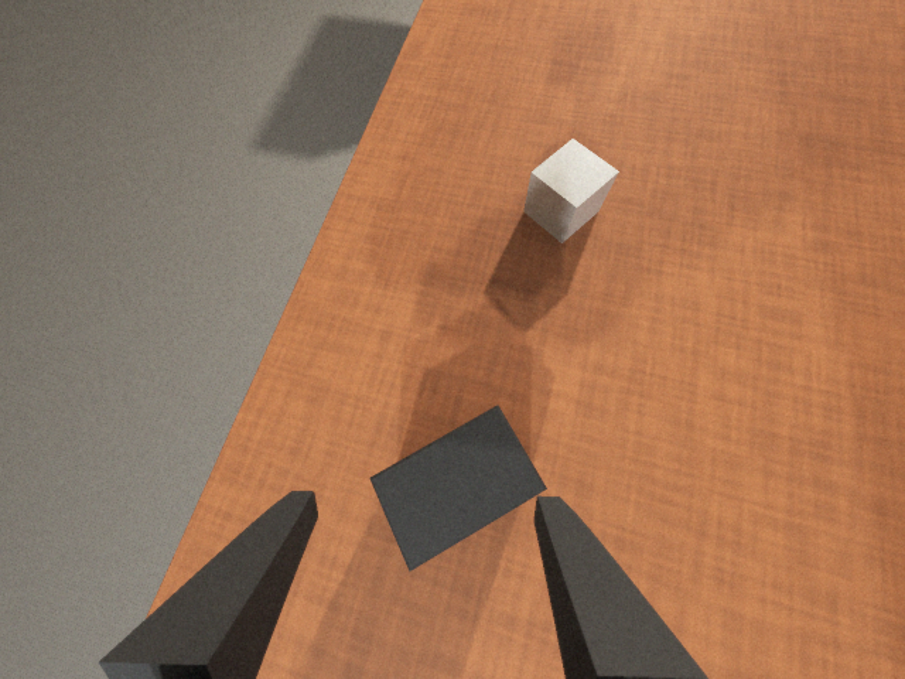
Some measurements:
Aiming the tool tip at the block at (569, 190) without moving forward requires 8.2 cm to the right and 10.9 cm up.
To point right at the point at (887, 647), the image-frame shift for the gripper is down.
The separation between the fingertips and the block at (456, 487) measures 3.5 cm.
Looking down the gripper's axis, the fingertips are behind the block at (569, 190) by 14.7 cm.
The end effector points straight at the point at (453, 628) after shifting 1.0 cm to the right and 11.4 cm down.
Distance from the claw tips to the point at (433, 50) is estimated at 38.8 cm.
